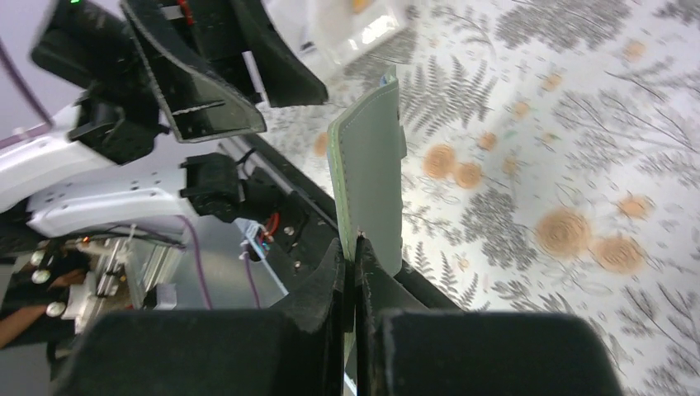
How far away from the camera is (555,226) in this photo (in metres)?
0.303

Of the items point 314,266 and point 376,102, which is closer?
point 376,102

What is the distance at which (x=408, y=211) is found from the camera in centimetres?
41.3

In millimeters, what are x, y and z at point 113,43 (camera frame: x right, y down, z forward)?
(-201, -133, 296)

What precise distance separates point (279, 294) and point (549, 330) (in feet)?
1.783

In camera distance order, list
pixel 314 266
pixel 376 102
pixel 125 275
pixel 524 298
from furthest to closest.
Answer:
pixel 125 275, pixel 314 266, pixel 524 298, pixel 376 102

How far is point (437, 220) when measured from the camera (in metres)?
0.383

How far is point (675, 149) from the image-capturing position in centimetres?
25.9

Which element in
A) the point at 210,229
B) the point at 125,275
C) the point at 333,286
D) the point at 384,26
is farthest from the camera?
the point at 125,275

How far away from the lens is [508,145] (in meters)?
0.347

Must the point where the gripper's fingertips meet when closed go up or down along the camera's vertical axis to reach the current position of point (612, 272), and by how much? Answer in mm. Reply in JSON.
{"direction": "down", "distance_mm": 35}

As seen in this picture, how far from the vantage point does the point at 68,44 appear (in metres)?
0.279

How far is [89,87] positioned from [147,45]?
0.126 metres

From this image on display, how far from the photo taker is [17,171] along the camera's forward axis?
378 mm

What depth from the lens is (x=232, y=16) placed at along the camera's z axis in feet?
0.946

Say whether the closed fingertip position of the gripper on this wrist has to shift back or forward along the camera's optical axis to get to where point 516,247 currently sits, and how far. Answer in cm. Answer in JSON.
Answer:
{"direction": "forward", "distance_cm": 17.2}

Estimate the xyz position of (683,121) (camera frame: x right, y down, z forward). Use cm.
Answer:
(24.2, -5.9, 25.9)

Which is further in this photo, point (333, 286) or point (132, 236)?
point (132, 236)

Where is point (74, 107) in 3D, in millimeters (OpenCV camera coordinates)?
(-291, -99, 368)

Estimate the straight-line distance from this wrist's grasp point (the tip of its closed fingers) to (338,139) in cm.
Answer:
5.5

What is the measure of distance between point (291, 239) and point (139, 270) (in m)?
0.728

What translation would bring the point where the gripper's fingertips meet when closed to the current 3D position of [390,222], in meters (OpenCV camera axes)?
(0.019, -0.008, 0.025)

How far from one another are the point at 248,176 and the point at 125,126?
1.079 ft

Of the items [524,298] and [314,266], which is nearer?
[524,298]

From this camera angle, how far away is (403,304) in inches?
3.17

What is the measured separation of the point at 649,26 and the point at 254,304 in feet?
1.922

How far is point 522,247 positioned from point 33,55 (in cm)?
43.9
